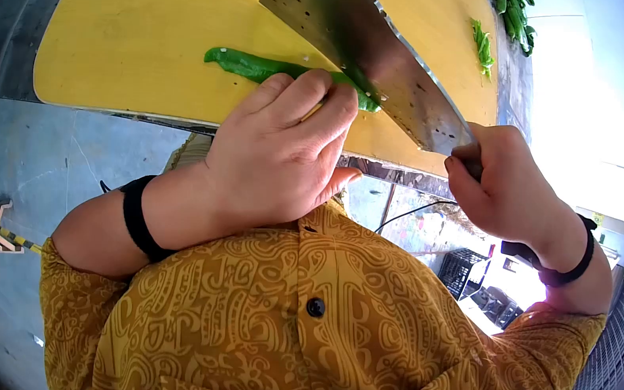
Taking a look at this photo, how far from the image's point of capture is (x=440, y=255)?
1742 millimetres

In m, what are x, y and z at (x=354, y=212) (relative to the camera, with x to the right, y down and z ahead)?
(0.213, 0.088, 1.210)

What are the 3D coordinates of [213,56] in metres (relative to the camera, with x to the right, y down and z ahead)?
(-0.067, -0.094, 0.135)

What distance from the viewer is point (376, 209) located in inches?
49.35

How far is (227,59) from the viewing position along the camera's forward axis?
0.458 ft

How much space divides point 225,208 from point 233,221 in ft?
0.040

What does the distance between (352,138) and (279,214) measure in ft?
0.304

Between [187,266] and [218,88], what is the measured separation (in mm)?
120

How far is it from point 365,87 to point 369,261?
0.138 meters

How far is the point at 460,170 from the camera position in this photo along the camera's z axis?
15.3cm

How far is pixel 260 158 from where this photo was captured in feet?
0.455

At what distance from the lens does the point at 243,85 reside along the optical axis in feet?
0.500

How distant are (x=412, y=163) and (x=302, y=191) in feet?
0.475

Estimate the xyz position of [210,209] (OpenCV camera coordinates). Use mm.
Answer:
(-68, 10, 151)

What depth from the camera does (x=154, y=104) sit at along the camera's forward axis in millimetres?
133

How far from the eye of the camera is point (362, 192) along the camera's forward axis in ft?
3.875

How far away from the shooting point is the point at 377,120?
20.7 cm
